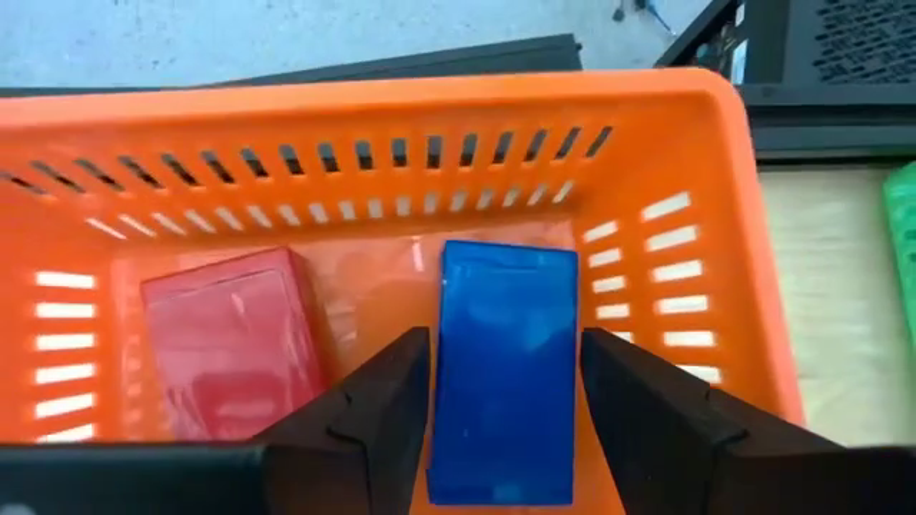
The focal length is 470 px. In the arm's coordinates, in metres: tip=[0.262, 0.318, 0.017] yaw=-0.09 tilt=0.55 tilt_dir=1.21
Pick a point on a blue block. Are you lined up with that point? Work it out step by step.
Blue block: pixel (504, 364)
Going straight down, the gripper lands at: (504, 343)
Error right in the picture ≈ -0.003 m
Error up in the picture ≈ -0.005 m
Picture right, in the arm's axes = (cos(yaw), sin(yaw)) = (cos(-0.09), sin(-0.09)) = (0.996, -0.090)
Picture up, in the arm's axes = (-sin(yaw), cos(yaw)) = (0.090, 0.996)
Move = error right × picture right + error up × picture up = -0.003 × (0.996, -0.090) + (-0.005) × (0.090, 0.996) = (-0.003, -0.005) m
Target = tip + move = (0.262, 0.318) + (-0.003, -0.005) = (0.259, 0.313) m
Length of the move = √((-0.003)² + (-0.005)²) = 0.006 m
Lined up (within 0.02 m)? 0.006 < 0.02, so yes
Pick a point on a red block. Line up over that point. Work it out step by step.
Red block: pixel (229, 344)
Going straight down, the gripper lands at: (504, 343)
Error right in the picture ≈ -0.065 m
Error up in the picture ≈ 0.000 m
Picture right, in the arm's axes = (cos(yaw), sin(yaw)) = (cos(-0.09), sin(-0.09)) = (0.996, -0.090)
Picture up, in the arm's axes = (-sin(yaw), cos(yaw)) = (0.090, 0.996)
Move = error right × picture right + error up × picture up = -0.065 × (0.996, -0.090) + 0.000 × (0.090, 0.996) = (-0.065, 0.006) m
Target = tip + move = (0.262, 0.318) + (-0.065, 0.006) = (0.197, 0.324) m
Length of the move = √((-0.065)² + 0.006²) = 0.065 m
Lined up already (within 0.02 m)? 0.065 ≥ 0.02, so no
